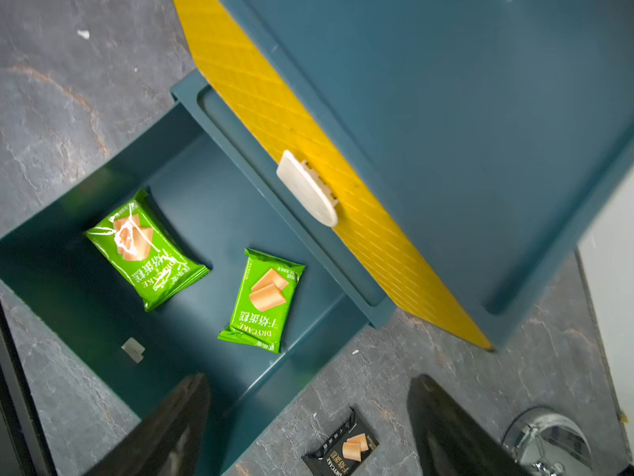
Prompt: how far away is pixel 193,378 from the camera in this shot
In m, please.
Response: 0.090 meters.

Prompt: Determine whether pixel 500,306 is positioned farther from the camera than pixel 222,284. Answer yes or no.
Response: No.

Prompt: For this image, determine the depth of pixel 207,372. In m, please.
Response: 0.222 meters.

